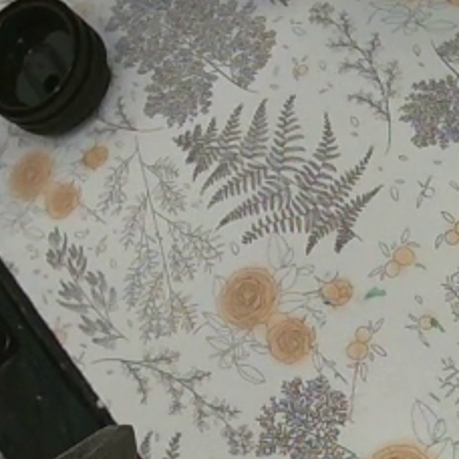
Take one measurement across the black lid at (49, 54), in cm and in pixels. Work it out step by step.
Physical size ≈ 8.6 cm
Edges: (8, 118), (77, 14)
Size in the image = sqrt((77 - 8)^2 + (118 - 14)^2) = 125 px
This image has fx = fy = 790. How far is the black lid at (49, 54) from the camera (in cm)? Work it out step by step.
Distance = focal length * physical size / size in the image = 790 * 8.6 / 125 = 54.4 cm
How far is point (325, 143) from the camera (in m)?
0.498
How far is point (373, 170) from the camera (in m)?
0.481
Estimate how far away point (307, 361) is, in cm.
46.0
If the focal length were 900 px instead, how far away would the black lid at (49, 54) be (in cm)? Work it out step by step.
Distance = focal length * physical size / size in the image = 900 * 8.6 / 125 = 61.9 cm
